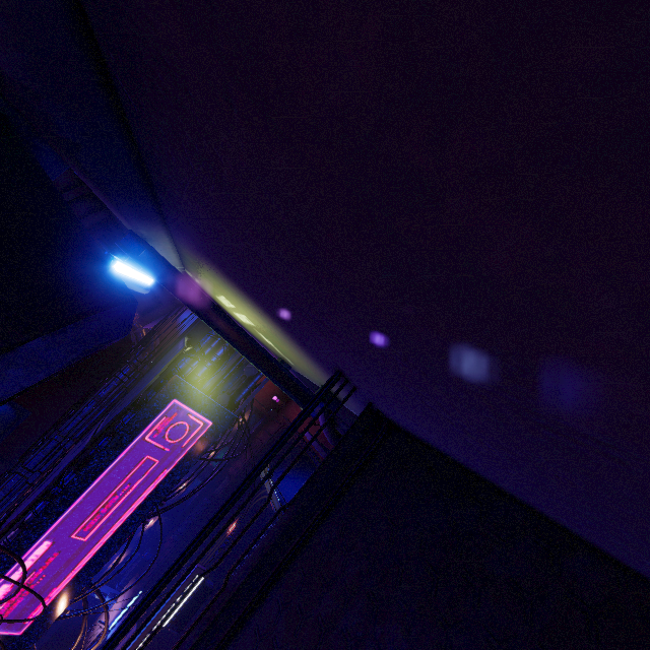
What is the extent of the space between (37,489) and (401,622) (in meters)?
13.7

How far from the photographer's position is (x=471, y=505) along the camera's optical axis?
10.6 ft

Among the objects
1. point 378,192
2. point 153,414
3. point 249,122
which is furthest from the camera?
point 153,414

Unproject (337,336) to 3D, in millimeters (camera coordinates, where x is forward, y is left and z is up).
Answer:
(2857, -112, -103)

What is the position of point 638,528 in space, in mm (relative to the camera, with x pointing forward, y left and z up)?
(1562, -1505, -978)

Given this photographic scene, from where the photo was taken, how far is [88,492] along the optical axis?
48.3 feet

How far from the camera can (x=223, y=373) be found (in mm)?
17594

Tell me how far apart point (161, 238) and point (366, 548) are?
5.96m

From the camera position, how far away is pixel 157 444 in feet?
52.2

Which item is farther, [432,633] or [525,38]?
[432,633]

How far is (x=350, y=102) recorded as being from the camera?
2.54ft

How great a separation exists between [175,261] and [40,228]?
300 inches

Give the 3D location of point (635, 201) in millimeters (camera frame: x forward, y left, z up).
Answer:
(531, -507, 202)

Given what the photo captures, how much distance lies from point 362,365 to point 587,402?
6.88 ft

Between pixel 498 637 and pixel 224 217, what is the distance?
3.72m

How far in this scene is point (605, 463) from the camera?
1.28 meters

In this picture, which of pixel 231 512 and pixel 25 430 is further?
pixel 25 430

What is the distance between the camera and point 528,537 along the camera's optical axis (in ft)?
8.96

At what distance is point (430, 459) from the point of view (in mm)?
3973

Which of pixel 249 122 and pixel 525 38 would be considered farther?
pixel 249 122

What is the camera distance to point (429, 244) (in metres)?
0.98

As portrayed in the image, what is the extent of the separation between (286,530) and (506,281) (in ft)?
15.2

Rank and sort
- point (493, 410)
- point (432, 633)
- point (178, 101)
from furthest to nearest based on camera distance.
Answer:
point (432, 633) → point (493, 410) → point (178, 101)
